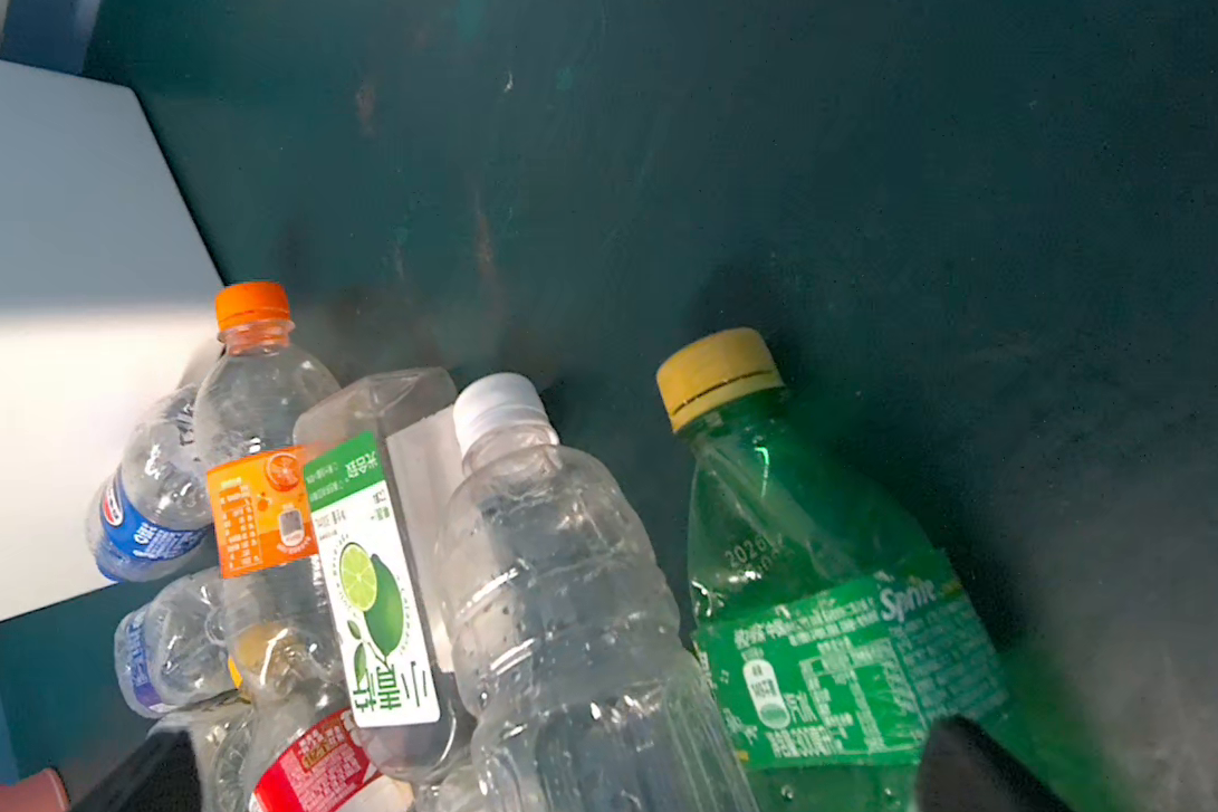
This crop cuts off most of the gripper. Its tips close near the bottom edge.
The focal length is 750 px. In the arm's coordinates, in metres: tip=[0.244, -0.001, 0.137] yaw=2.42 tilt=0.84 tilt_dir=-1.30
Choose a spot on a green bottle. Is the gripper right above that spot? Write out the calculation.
Green bottle: at (837, 630)
Going straight down, the gripper lands at: (801, 580)
Error right in the image ≈ 0.009 m
Error up in the image ≈ -0.007 m
Image right, in the arm's axes = (cos(yaw), sin(yaw)) = (cos(2.42), sin(2.42)) = (-0.751, 0.661)
Image up, in the arm's axes = (-sin(yaw), cos(yaw)) = (-0.661, -0.751)
Move = error right × image right + error up × image up = 0.009 × (-0.751, 0.661) + (-0.007) × (-0.661, -0.751) = (-0.002, 0.011) m
Target = tip + move = (0.244, -0.001) + (-0.002, 0.011) = (0.242, 0.010) m
Length of the move = √((-0.002)² + 0.011²) = 0.011 m
Lined up (within 0.02 m)? 0.011 < 0.02, so yes
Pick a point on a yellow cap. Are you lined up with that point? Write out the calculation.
Yellow cap: at (719, 370)
Going straight down, the gripper lands at: (801, 580)
Error right in the image ≈ -0.028 m
Error up in the image ≈ 0.039 m
Image right, in the arm's axes = (cos(yaw), sin(yaw)) = (cos(2.42), sin(2.42)) = (-0.751, 0.661)
Image up, in the arm's axes = (-sin(yaw), cos(yaw)) = (-0.661, -0.751)
Move = error right × image right + error up × image up = -0.028 × (-0.751, 0.661) + 0.039 × (-0.661, -0.751) = (-0.005, -0.048) m
Target = tip + move = (0.244, -0.001) + (-0.005, -0.048) = (0.239, -0.049) m
Length of the move = √((-0.005)² + (-0.048)²) = 0.048 m
Lined up (within 0.02 m)? 0.048 ≥ 0.02, so no
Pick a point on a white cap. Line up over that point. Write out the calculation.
White cap: at (496, 402)
Going straight down, the gripper lands at: (801, 580)
Error right in the image ≈ -0.107 m
Error up in the image ≈ 0.025 m
Image right, in the arm's axes = (cos(yaw), sin(yaw)) = (cos(2.42), sin(2.42)) = (-0.751, 0.661)
Image up, in the arm's axes = (-sin(yaw), cos(yaw)) = (-0.661, -0.751)
Move = error right × image right + error up × image up = -0.107 × (-0.751, 0.661) + 0.025 × (-0.661, -0.751) = (0.064, -0.090) m
Target = tip + move = (0.244, -0.001) + (0.064, -0.090) = (0.308, -0.091) m
Length of the move = √(0.064² + (-0.090)²) = 0.110 m
Lined up already (within 0.02 m)? 0.110 ≥ 0.02, so no
